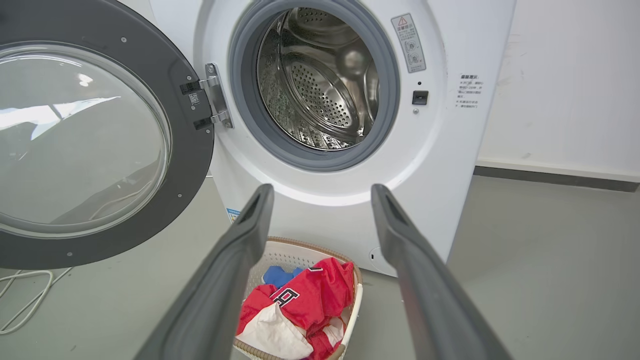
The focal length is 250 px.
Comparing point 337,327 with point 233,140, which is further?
point 233,140

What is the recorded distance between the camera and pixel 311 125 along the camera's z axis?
0.893m

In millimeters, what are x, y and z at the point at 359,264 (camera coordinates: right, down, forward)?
(113, 231, 652)

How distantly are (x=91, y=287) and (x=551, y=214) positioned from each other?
1.482m

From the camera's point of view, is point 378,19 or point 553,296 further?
point 553,296

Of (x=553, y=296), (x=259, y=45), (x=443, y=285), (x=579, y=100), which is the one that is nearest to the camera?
(x=443, y=285)

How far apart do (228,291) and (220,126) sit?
0.573 m

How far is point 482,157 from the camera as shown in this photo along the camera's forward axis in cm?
94.6

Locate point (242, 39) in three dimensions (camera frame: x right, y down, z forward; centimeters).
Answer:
(-13.9, -25.5, 45.3)

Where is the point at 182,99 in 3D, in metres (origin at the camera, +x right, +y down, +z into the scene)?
(-0.261, -0.150, 0.473)

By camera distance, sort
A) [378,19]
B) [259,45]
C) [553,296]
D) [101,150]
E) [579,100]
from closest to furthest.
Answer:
[378,19] → [101,150] → [259,45] → [553,296] → [579,100]

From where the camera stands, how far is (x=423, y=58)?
35.9cm

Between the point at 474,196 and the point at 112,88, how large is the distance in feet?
3.489

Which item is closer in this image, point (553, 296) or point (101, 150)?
point (101, 150)

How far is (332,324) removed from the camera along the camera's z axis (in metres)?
0.521

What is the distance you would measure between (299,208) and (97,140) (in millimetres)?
410

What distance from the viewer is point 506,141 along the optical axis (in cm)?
88.9

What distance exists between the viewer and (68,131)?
1.222 ft

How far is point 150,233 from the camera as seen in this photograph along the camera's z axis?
514mm

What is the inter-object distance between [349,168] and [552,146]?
838 mm

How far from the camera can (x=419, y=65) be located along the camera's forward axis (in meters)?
0.366

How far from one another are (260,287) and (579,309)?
73.9 centimetres

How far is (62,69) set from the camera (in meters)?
0.344
